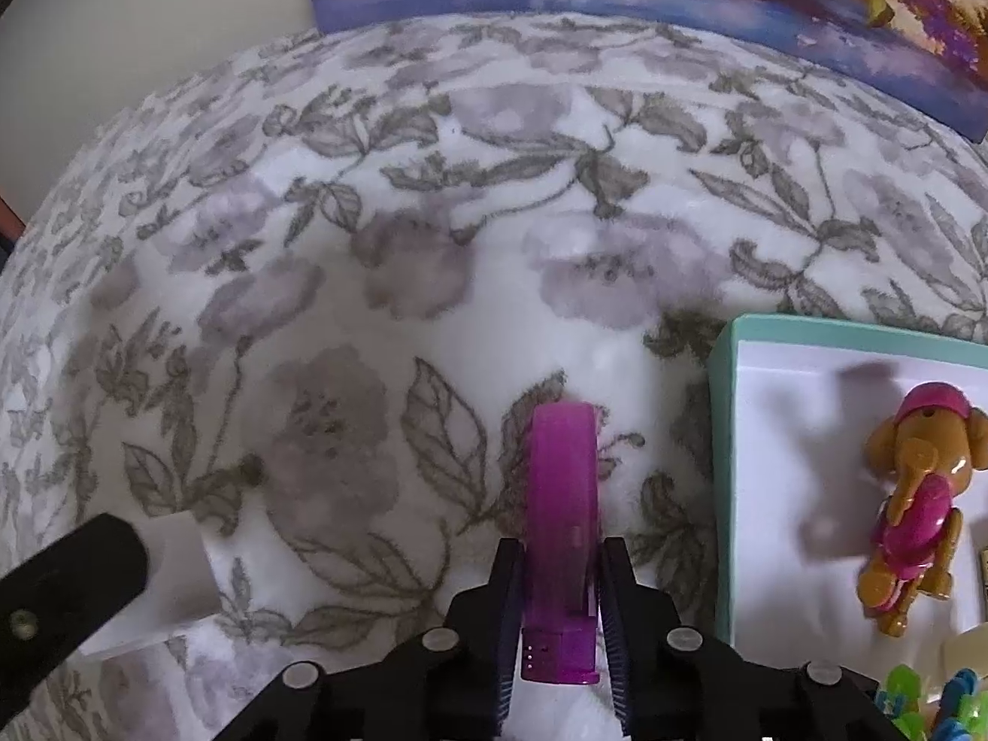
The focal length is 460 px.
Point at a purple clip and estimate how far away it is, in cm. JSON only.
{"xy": [561, 482], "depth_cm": 12.7}
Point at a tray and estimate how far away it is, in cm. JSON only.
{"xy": [799, 390], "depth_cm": 14.6}
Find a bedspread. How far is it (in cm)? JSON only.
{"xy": [293, 308], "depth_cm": 16.5}
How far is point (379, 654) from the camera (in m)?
0.127
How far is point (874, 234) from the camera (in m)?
0.170
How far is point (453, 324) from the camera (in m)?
0.159
